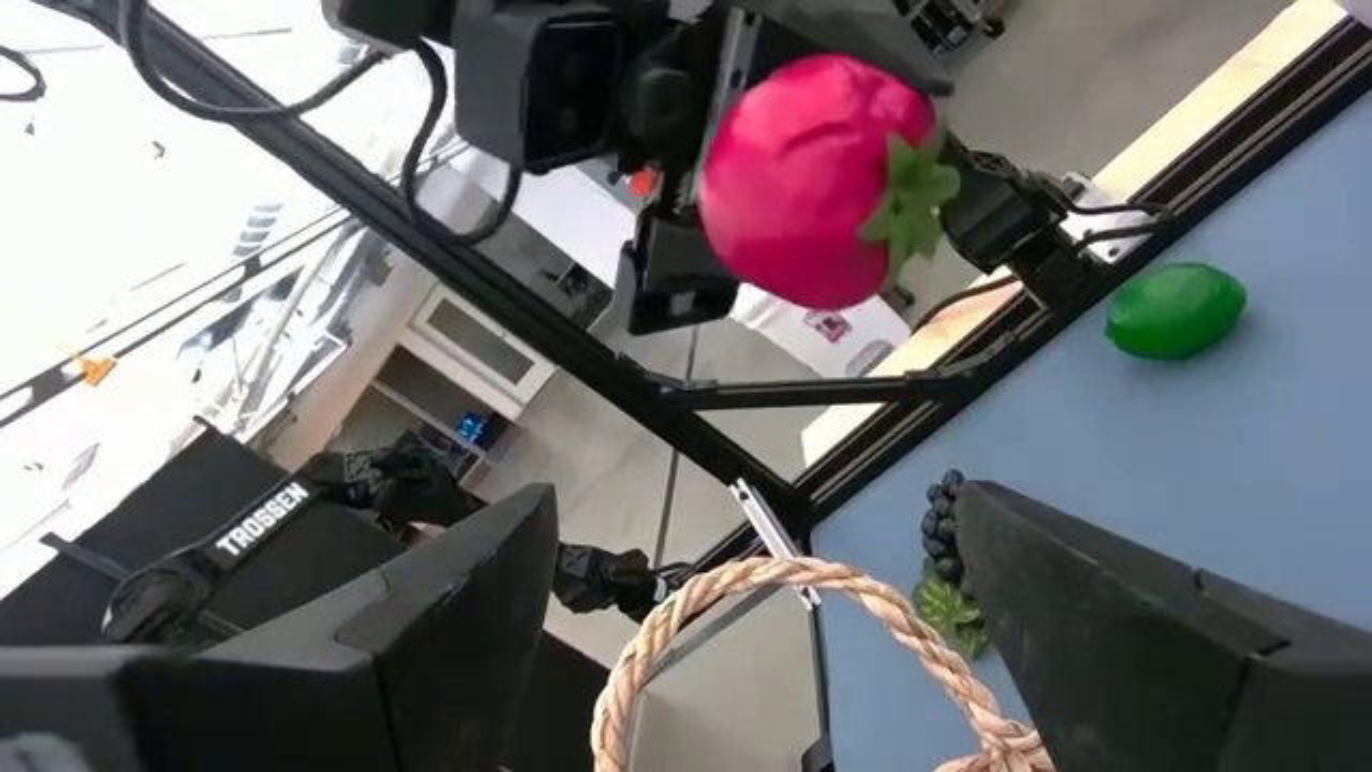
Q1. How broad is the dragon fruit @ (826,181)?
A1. That'd be about 6.6 cm.

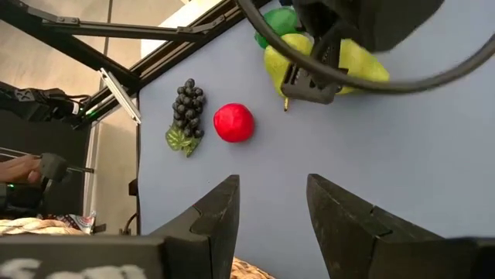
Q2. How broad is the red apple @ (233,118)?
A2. That'd be about 6.6 cm.

